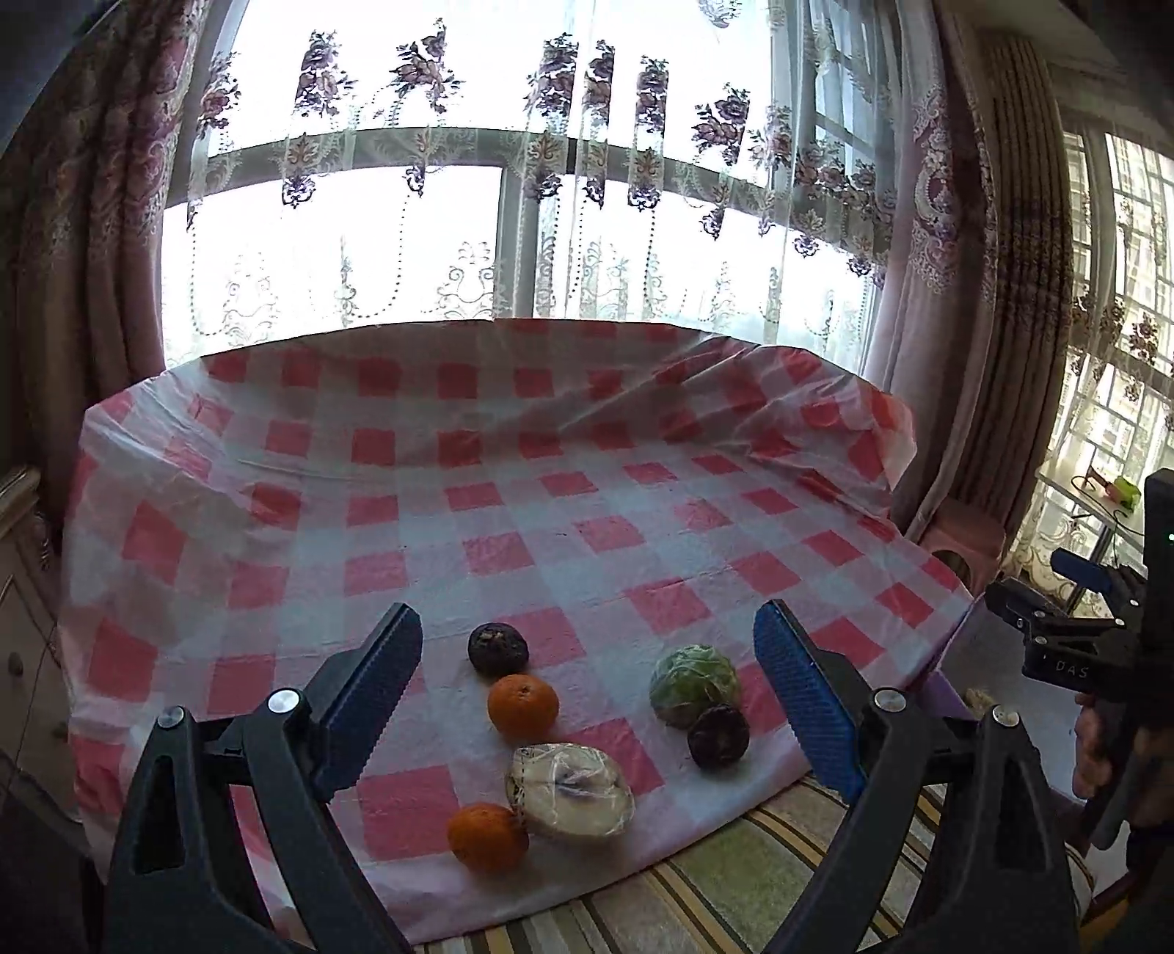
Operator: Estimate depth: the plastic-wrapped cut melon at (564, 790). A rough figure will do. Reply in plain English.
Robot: The depth at the plastic-wrapped cut melon at (564, 790) is 7 inches.
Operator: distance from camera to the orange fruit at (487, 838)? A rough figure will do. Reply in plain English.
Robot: Measured from the camera, the orange fruit at (487, 838) is 6 inches away.
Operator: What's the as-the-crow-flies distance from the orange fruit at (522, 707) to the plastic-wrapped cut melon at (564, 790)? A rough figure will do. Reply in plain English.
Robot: Going straight from the orange fruit at (522, 707) to the plastic-wrapped cut melon at (564, 790) covers 2 inches.
